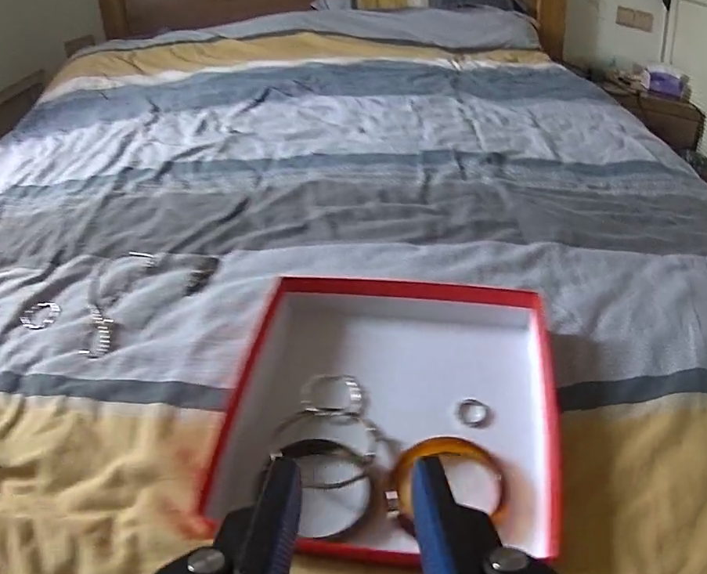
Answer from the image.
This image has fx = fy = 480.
Q: Less than 1.2 meters from the camera: is that where the spot at (406, 92) is? (yes/no)
A: yes
Q: Is the spot at (175, 481) nearer the camera than the spot at (650, 561), or is it the reverse?
A: the spot at (650, 561)
Q: Kindly provide the distance between the spot at (411, 538) and the spot at (305, 124).
A: around 0.715 meters
Q: Give me the range from the camera to the spot at (411, 538).
A: around 0.251 meters
Q: Give me the range from the camera to the spot at (275, 531).
A: around 0.083 meters
Q: Give the depth of the spot at (150, 506) relative to the camera.
A: around 0.267 meters
